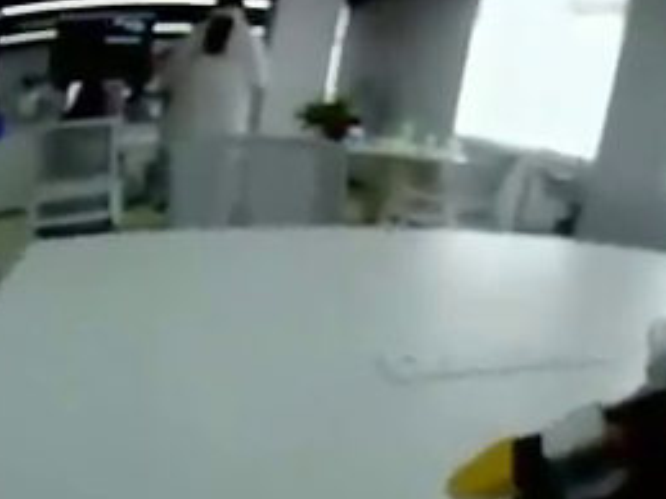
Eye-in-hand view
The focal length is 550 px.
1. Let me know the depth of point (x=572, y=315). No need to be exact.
0.7 m
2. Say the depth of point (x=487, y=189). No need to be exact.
3.2 m
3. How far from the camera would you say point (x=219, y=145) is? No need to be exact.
1.3 m
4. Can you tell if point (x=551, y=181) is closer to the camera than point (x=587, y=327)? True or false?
False
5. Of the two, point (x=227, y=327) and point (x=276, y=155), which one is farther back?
Point (x=276, y=155)
